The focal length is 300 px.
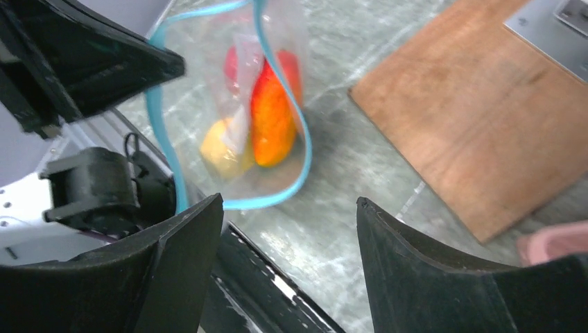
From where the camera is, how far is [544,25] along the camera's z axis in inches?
11.95

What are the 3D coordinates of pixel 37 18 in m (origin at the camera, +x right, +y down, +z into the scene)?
(-0.140, -0.078, 0.159)

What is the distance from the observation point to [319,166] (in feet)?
1.23

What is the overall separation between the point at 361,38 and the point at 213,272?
361 mm

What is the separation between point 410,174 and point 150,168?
373 millimetres

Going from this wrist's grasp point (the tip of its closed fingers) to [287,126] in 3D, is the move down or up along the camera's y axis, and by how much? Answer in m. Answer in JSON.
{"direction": "up", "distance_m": 0.055}

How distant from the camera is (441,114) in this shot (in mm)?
324

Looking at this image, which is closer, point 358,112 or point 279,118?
point 279,118

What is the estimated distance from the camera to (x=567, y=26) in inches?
11.66

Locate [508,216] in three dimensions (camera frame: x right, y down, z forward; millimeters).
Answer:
(200, 49, 284)

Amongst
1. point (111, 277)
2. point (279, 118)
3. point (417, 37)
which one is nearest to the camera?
point (111, 277)

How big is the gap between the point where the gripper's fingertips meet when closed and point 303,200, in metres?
0.23

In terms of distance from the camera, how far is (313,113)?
0.39m

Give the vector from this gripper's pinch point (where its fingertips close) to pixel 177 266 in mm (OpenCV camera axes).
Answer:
(-33, 14, -54)

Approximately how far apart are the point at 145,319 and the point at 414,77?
346 millimetres

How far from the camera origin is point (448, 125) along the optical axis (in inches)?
12.59

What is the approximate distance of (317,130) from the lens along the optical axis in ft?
1.26

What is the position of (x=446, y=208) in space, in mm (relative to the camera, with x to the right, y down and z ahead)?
(155, 46, 316)

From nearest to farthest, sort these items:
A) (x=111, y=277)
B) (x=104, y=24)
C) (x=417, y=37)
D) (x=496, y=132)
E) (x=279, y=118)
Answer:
1. (x=111, y=277)
2. (x=104, y=24)
3. (x=279, y=118)
4. (x=496, y=132)
5. (x=417, y=37)

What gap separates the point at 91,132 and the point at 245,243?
1.212 ft

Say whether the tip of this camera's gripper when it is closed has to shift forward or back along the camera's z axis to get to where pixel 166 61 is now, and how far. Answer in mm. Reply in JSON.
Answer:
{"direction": "forward", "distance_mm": 68}

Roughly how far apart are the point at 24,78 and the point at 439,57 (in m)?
0.36

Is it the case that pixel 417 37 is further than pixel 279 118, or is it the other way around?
pixel 417 37

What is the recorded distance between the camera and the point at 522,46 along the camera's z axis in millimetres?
309

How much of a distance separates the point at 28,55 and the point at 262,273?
303 millimetres

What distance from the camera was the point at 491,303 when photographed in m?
0.05

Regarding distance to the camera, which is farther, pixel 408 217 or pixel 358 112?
pixel 358 112
